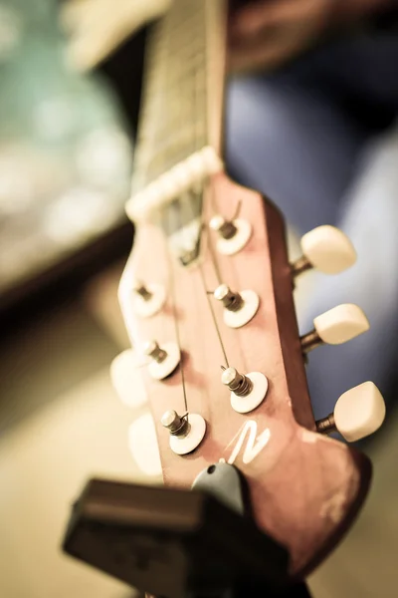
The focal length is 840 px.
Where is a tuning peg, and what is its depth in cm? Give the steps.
Pixel: (355, 413)
Edges: (320, 433), (381, 395)
Span in pixels = √((381 - 320)² + (433 - 395)²) = 72 px
Real span ≈ 3.0 cm
Depth = focal length · real span / span in pixels = 840 · 3.0 / 72 = 35.0 cm
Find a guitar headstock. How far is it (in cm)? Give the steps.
Pixel: (256, 350)
Edges: (181, 206), (318, 559)
Span in pixels = √((318 - 181)² + (559 - 206)²) = 379 px
Real span ≈ 17.7 cm
Depth = focal length · real span / span in pixels = 840 · 17.7 / 379 = 39.2 cm
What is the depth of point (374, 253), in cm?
53.9
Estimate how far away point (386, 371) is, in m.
0.487
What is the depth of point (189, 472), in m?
0.374
